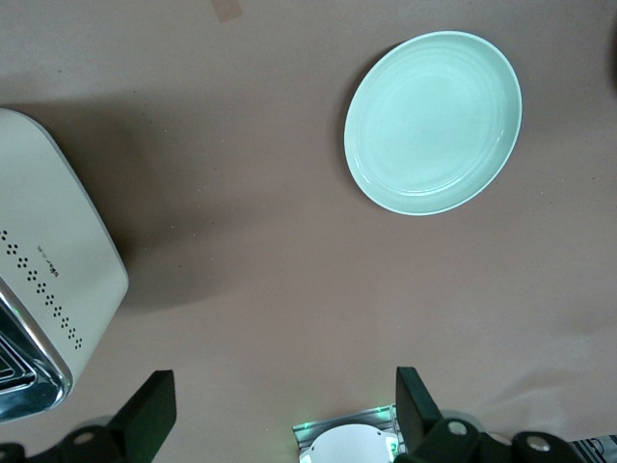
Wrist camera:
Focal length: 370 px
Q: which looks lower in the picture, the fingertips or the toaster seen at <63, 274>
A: The fingertips.
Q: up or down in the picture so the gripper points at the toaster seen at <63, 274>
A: Up.
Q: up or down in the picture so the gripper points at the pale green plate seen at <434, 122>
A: Up.
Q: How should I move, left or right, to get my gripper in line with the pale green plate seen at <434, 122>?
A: Right.
